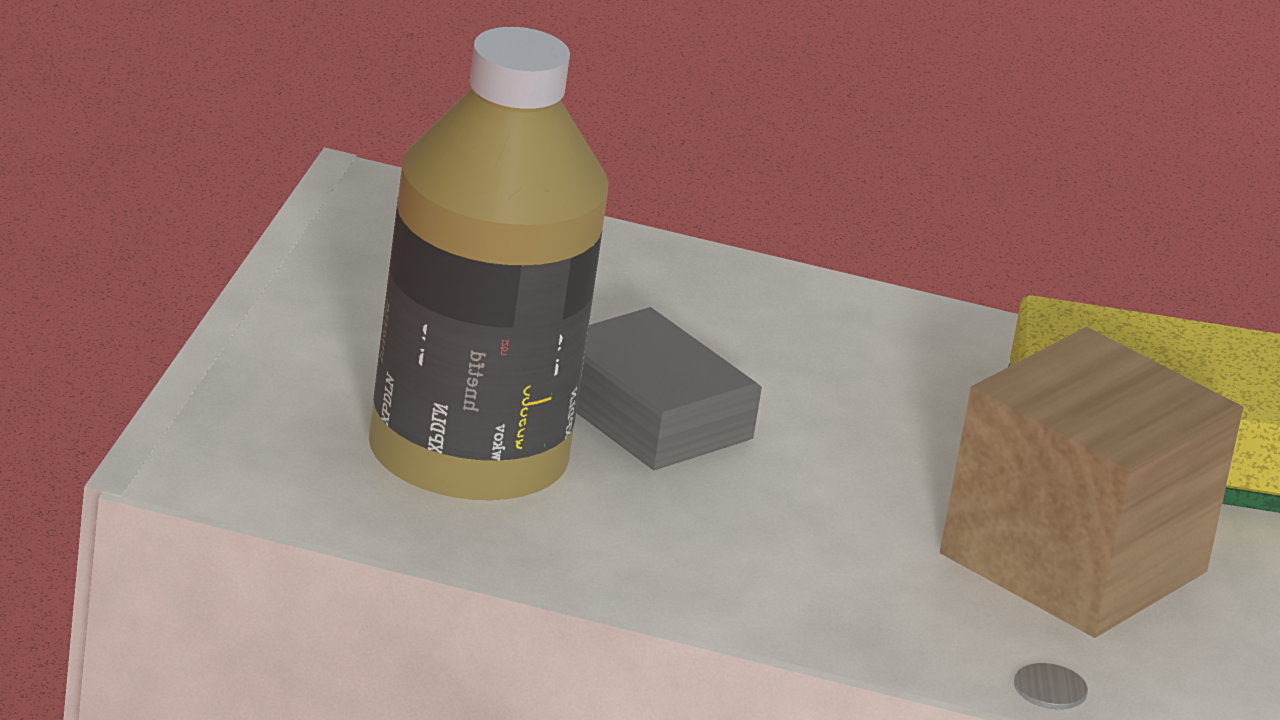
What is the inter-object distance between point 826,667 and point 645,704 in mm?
59

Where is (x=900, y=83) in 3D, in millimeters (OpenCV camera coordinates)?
(153, -163, 2993)

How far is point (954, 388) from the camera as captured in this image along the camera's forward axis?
1.726 m

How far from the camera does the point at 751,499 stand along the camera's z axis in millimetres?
1646

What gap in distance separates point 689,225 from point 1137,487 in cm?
123.9

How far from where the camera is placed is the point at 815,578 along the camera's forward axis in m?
1.609

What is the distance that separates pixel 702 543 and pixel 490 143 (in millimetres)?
148

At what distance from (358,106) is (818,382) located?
1190 millimetres

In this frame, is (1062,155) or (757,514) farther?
(1062,155)

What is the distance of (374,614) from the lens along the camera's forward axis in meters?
1.590

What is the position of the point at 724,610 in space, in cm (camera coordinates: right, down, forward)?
(2.6, 7.8, 158.6)

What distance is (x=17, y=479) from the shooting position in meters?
2.489

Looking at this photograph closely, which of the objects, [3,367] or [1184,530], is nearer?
[1184,530]

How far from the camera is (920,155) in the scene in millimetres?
2916

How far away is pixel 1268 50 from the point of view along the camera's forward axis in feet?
10.162

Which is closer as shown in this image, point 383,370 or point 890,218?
point 383,370

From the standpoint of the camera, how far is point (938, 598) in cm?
160.9
